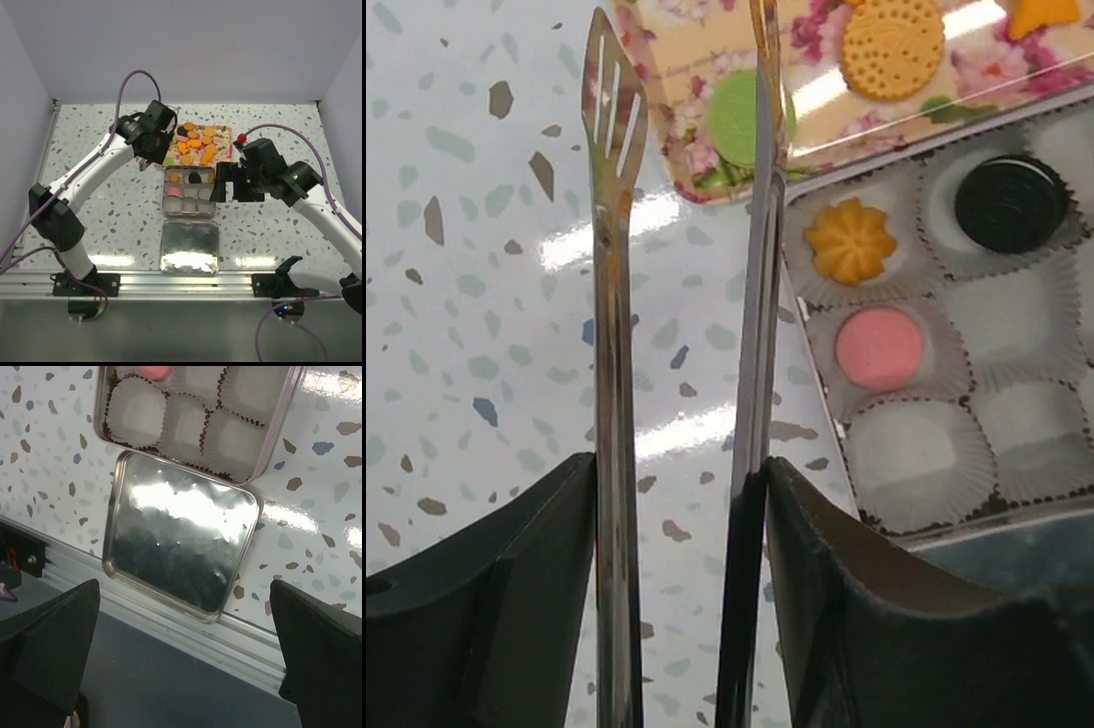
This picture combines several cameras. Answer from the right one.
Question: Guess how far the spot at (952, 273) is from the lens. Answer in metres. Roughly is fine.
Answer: roughly 0.28 m

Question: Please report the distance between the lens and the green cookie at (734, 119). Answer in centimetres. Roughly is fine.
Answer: roughly 29 cm

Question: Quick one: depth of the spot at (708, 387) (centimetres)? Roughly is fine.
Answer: roughly 34 cm

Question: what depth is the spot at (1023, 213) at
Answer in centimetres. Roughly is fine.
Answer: roughly 27 cm

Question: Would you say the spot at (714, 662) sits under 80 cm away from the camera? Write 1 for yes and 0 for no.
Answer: 1

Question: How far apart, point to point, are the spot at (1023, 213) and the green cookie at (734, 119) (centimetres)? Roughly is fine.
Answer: roughly 14 cm

